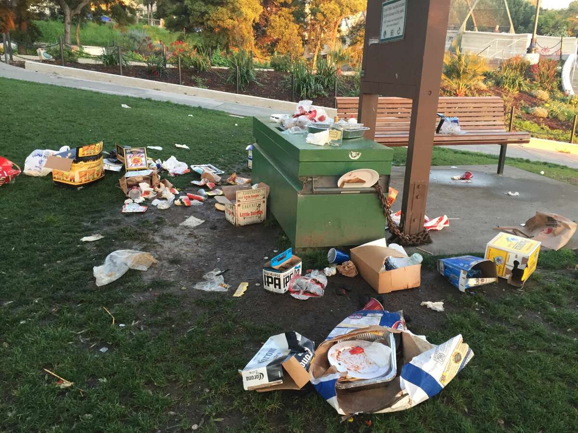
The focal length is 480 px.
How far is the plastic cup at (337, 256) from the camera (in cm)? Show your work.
Opposite edges: (327, 257), (350, 257)
True span ≈ 18.1 cm
Span in the image = 350 - 327 = 23 px
Distance = focal length × true span / span in the image = 480 × 18.1 / 23 = 377.7 cm
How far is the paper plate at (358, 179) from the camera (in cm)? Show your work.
Opposite edges: (338, 179), (379, 178)
True span ≈ 32.1 cm
Span in the image = √((379 - 338)² + (179 - 178)²) = 41 px
Distance = focal length × true span / span in the image = 480 × 32.1 / 41 = 375.8 cm
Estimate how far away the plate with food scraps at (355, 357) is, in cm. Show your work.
Opposite edges: (327, 358), (390, 360)
True span ≈ 33.1 cm
Span in the image = √((390 - 327)² + (360 - 358)²) = 63 px
Distance = focal length × true span / span in the image = 480 × 33.1 / 63 = 252.2 cm
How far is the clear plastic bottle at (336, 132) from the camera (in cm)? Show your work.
Opposite edges: (335, 115), (335, 146)
True span ≈ 24.5 cm
Span in the image = 146 - 115 = 31 px
Distance = focal length × true span / span in the image = 480 × 24.5 / 31 = 379.4 cm
